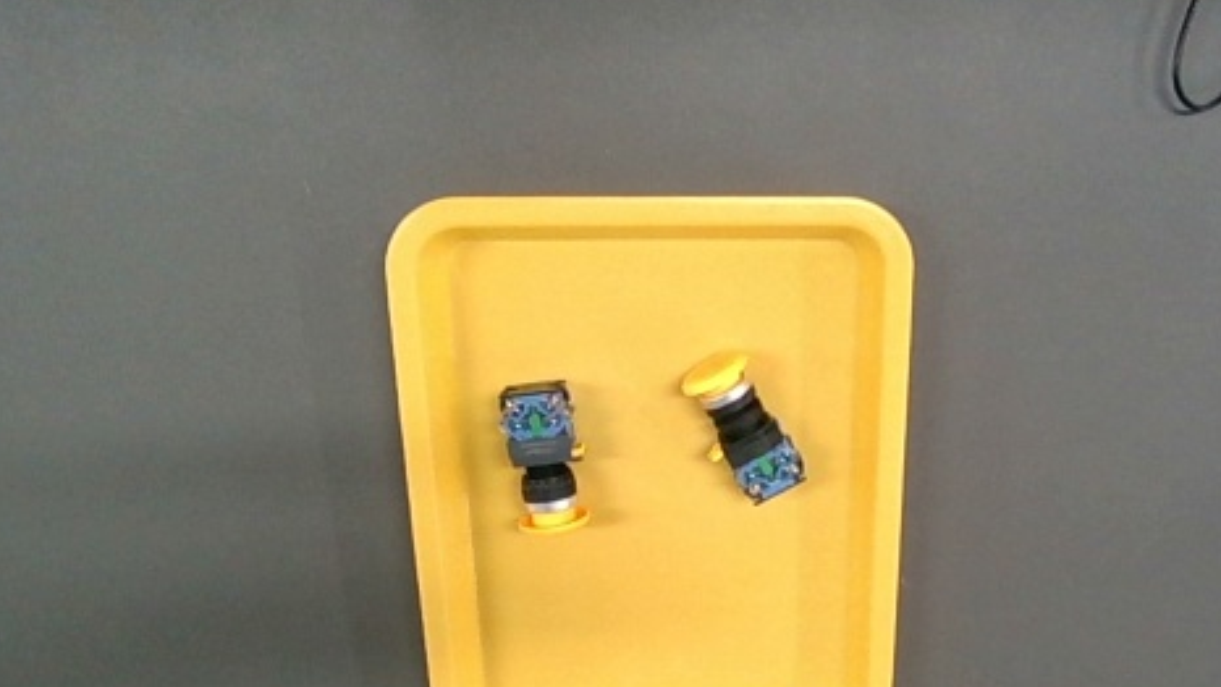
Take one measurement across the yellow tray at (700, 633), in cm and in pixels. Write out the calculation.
True size ≈ 26.4 cm
Opposite edges: (410, 489), (900, 489)
Size in the image = 900 − 410 = 490 px
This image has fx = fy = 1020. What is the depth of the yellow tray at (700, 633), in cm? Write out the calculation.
Distance = focal length × true size / size in the image = 1020 × 26.4 / 490 = 55.0 cm
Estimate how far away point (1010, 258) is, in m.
0.55
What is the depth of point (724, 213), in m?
0.51
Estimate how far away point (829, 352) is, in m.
0.56
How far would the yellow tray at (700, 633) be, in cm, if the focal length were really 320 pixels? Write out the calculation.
Distance = focal length × true size / size in the image = 320 × 26.4 / 490 = 17.2 cm
